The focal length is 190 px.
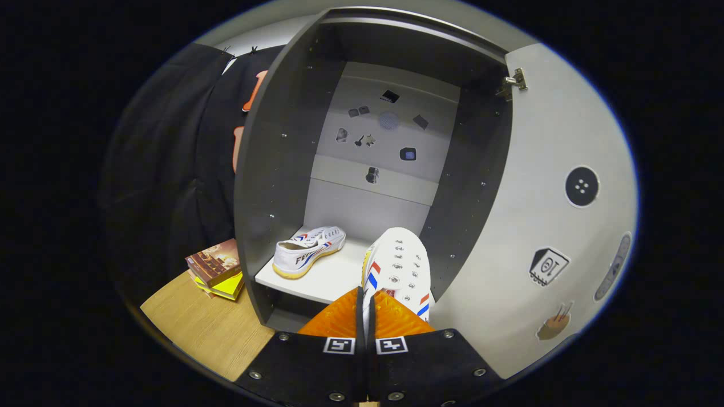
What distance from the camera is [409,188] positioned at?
0.48 meters

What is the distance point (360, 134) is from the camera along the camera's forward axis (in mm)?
455

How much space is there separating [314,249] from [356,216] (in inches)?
8.21

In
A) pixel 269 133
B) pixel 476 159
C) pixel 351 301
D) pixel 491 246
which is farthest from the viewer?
pixel 476 159

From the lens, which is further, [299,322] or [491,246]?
[299,322]

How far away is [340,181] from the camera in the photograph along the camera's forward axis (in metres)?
0.48

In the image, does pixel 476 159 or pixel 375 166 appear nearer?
pixel 476 159

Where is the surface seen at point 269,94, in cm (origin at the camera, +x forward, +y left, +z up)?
(18.6, 12.5, 16.9)

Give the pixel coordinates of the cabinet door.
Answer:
(544, 215)

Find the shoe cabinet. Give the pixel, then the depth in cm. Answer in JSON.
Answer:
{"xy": [270, 169], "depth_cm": 26.7}

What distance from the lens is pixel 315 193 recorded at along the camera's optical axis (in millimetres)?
487

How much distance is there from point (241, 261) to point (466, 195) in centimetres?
40.8

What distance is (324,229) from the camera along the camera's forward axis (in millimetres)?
375

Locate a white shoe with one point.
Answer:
(399,266)

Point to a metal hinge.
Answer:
[514, 82]

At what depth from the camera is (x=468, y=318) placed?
15.8cm

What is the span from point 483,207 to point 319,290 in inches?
11.96

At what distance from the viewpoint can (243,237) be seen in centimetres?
23.0

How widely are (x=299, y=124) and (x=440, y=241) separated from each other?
1.283 feet

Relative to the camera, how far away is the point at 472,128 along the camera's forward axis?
12.46 inches

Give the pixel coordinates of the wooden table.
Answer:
(207, 329)

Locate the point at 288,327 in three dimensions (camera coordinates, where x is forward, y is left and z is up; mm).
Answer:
(315, 172, -325)

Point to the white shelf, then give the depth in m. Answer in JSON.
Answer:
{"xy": [327, 277], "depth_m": 0.311}
